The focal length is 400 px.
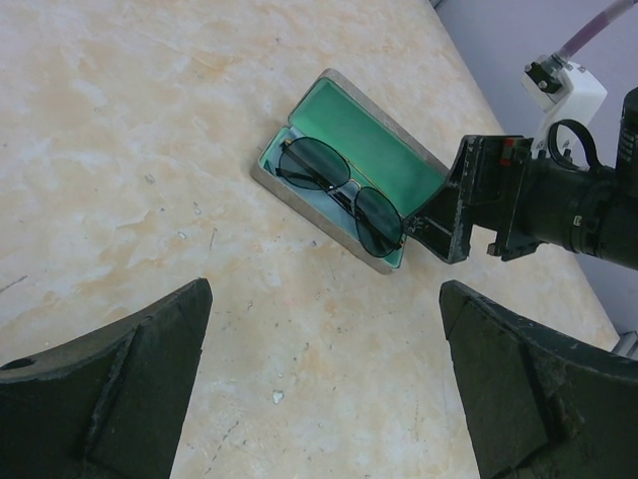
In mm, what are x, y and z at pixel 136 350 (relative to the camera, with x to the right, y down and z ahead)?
(-43, 26, 93)

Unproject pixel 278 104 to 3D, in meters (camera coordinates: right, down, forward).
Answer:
(-0.039, -0.133, 0.390)

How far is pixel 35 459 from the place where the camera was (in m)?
0.07

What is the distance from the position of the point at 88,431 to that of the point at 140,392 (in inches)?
0.79

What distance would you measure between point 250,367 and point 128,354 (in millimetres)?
187

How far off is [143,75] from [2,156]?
124 mm

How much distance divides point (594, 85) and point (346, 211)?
21.4cm

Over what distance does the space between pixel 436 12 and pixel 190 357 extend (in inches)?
34.82

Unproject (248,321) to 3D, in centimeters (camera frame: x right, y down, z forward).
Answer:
(-5.0, 5.8, 28.0)

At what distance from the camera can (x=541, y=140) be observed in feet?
0.94

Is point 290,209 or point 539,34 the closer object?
point 290,209

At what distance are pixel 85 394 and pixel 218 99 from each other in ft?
1.04

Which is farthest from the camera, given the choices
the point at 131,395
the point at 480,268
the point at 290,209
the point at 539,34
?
the point at 539,34

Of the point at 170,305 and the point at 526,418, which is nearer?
the point at 526,418

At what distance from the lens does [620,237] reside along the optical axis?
0.25m

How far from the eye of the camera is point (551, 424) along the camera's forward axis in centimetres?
7.6

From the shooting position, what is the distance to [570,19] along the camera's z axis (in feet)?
2.07

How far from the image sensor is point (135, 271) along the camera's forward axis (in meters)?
0.25

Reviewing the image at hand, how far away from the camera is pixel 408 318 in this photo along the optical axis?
37.0cm

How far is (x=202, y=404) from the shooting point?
241 mm

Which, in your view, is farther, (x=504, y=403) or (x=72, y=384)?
(x=504, y=403)

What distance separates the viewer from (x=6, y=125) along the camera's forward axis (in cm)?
24.4

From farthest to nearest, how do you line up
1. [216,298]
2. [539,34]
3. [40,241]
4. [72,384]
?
[539,34] > [216,298] > [40,241] > [72,384]
